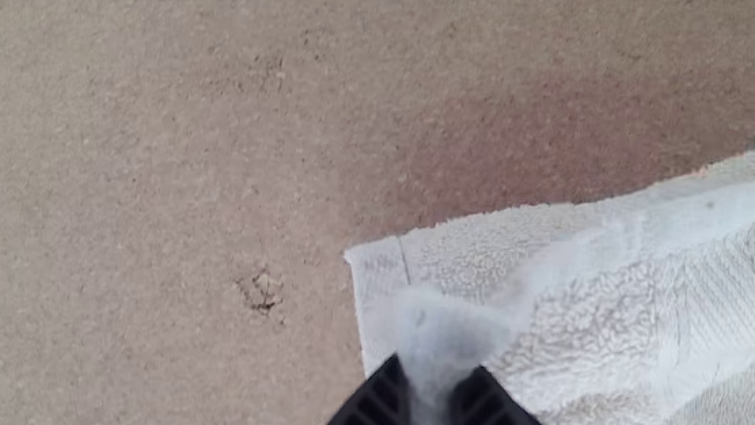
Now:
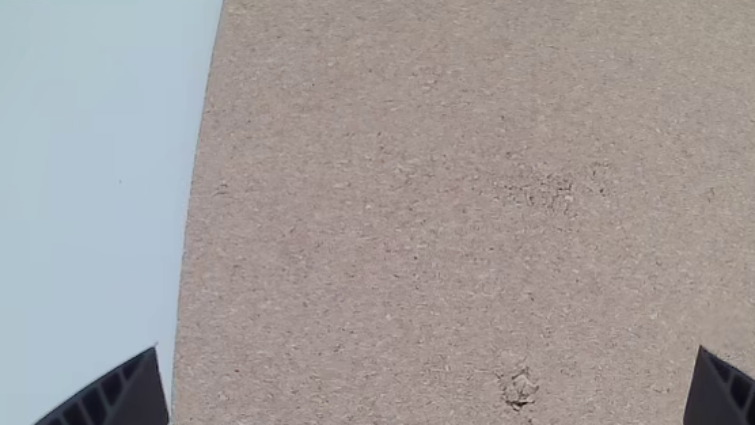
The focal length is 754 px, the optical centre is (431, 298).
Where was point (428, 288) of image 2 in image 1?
[151, 207]
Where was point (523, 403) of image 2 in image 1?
[270, 305]
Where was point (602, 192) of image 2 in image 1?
[317, 58]
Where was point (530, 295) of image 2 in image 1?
[253, 188]
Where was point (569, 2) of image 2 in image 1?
out of view
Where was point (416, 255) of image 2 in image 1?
[135, 177]
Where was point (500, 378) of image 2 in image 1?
[239, 283]
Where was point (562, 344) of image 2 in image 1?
[299, 231]
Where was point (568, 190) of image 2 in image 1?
[279, 67]
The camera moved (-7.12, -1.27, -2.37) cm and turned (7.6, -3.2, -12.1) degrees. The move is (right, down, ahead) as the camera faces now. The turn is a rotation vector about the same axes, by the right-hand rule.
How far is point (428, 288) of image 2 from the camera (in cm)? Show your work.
In image 1: (151, 207)
Lens distortion: too large to triangulate
Depth by eye ≈ 25.6 cm
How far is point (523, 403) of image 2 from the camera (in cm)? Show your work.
In image 1: (270, 305)
Lens distortion: small
Without the rotation = (270, 305) rotated by (-7.6, 3.2, 12.1) degrees = (304, 375)
Shift in x = 304 - 523 = -219 px
Pixels from centre = 304 - 431 = -127 px
Depth = (focal length × move right - pixels from centre × move ahead) / shift = (754 × (-7.12) - (-127) × (-2.37)) / (-219) = (-5368.48 - 300.99) / (-219) = -5669.47 / (-219) = 25.9 cm
